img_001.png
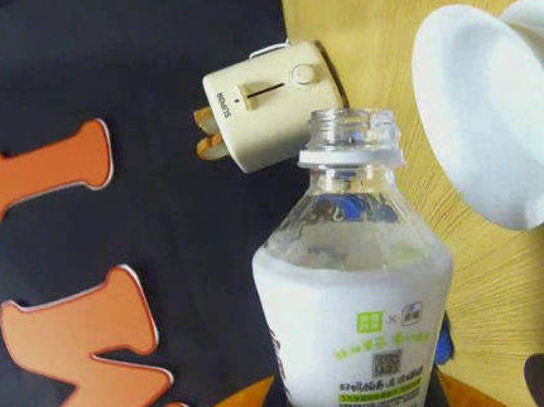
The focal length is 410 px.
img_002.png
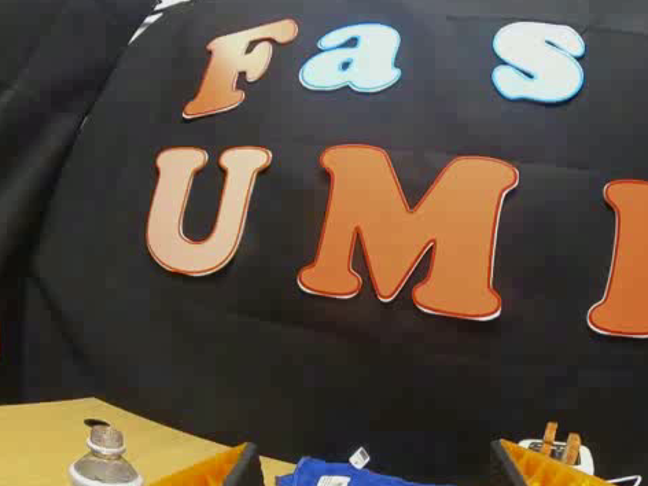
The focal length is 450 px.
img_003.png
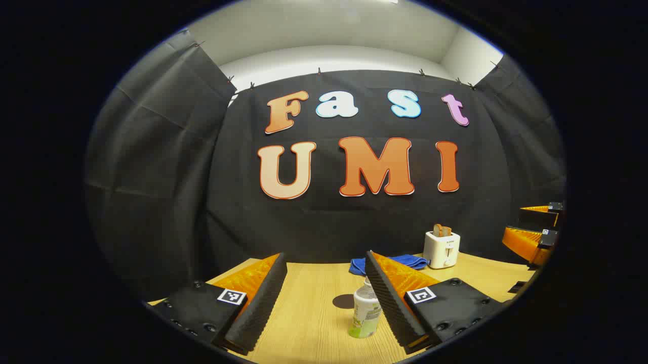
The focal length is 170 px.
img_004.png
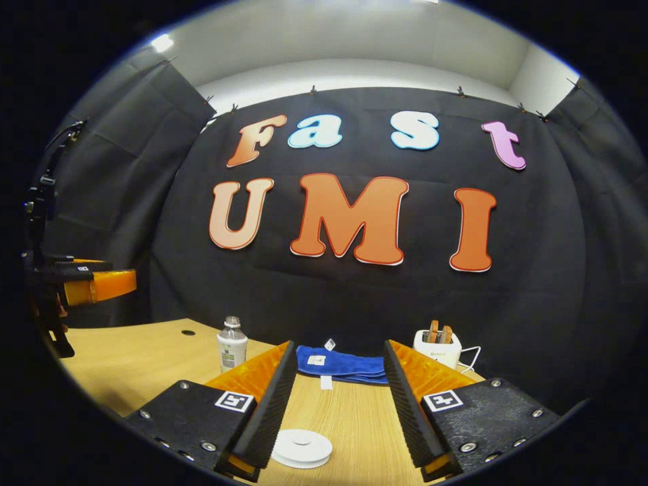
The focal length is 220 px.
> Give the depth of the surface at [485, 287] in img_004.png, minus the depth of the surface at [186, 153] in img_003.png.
-9.0 cm
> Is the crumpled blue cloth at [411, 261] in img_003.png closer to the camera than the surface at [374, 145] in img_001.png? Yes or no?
no
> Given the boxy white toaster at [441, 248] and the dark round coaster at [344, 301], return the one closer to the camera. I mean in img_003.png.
the dark round coaster
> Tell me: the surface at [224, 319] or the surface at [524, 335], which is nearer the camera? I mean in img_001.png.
the surface at [524, 335]
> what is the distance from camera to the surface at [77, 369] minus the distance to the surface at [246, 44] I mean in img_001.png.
-9.6 cm
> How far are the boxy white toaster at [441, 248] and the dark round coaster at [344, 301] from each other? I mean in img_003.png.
43.1 cm
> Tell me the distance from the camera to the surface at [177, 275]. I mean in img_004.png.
82.9 cm
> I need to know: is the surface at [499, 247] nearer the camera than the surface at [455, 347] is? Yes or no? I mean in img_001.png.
yes
